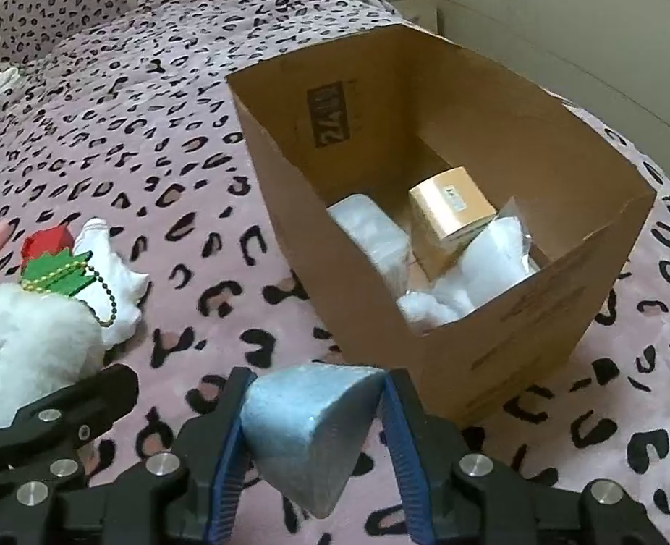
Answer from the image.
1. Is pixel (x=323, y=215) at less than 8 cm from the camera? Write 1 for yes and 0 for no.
0
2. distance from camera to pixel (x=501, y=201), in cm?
approx. 28.9 cm
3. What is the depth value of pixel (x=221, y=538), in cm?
approx. 6.6 cm
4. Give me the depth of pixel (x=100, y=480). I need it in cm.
approx. 26.7 cm
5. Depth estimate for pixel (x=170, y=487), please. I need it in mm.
approx. 69 mm
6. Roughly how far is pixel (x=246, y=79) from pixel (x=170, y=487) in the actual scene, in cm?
approx. 27.4 cm
